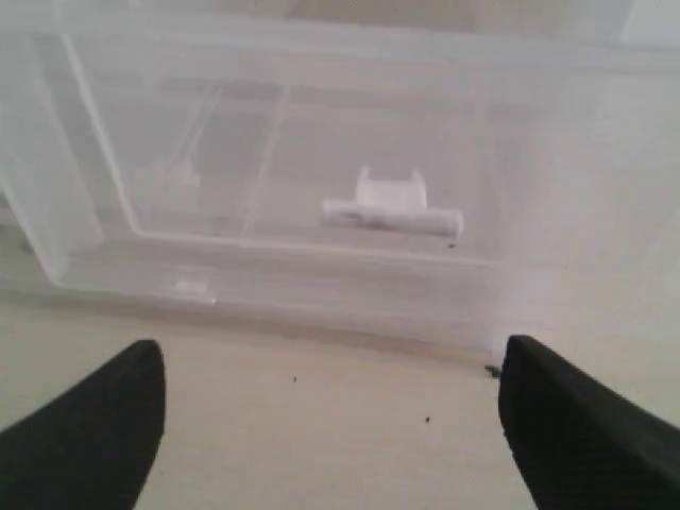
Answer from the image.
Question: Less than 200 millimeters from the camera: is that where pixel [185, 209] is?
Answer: no

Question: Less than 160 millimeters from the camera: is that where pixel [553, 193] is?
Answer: no

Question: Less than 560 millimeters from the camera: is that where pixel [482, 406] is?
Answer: yes

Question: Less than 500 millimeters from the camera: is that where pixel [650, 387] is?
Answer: yes

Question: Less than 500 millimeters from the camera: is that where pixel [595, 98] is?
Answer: yes

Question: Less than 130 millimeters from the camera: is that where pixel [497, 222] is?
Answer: no

